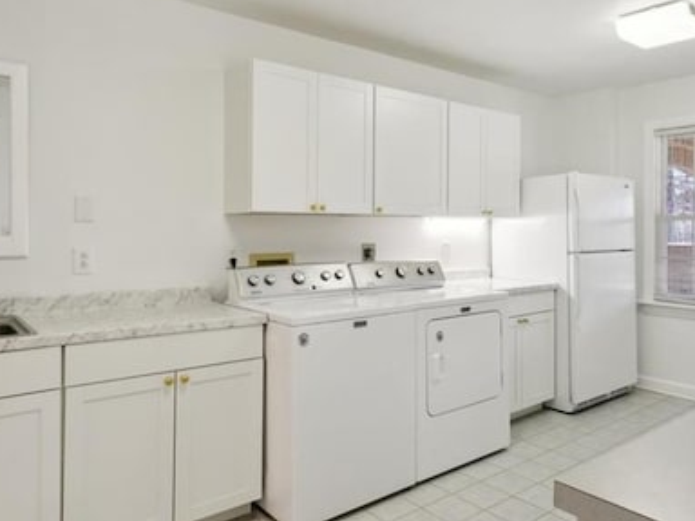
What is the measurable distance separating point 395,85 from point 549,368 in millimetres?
2248

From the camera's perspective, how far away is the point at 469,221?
4152mm

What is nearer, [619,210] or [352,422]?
[352,422]

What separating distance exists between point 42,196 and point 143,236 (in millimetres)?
451

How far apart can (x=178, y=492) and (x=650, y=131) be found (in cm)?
410

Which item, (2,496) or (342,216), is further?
(342,216)

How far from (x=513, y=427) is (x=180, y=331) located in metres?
2.34

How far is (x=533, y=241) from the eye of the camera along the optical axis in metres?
3.94

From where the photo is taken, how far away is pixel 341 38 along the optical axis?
334 centimetres

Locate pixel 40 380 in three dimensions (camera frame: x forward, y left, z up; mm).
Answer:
(2066, 1062, -418)

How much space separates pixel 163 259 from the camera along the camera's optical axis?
9.38 feet

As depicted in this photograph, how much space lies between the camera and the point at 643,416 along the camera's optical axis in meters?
3.65

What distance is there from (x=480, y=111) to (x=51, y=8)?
253 cm

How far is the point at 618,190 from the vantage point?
3931 millimetres

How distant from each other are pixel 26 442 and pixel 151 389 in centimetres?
42

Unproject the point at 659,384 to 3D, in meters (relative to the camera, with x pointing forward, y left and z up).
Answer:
(4.15, -2.50, -0.99)

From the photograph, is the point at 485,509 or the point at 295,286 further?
the point at 295,286

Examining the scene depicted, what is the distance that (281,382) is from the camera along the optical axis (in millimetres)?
2447

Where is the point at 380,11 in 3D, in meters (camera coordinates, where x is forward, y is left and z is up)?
(2.92, -0.19, 1.36)

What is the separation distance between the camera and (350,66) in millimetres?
3447

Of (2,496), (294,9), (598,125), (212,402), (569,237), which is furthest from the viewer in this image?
(598,125)

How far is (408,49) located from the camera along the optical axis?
3.51 meters

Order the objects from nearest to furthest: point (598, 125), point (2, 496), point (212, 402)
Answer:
point (2, 496) < point (212, 402) < point (598, 125)
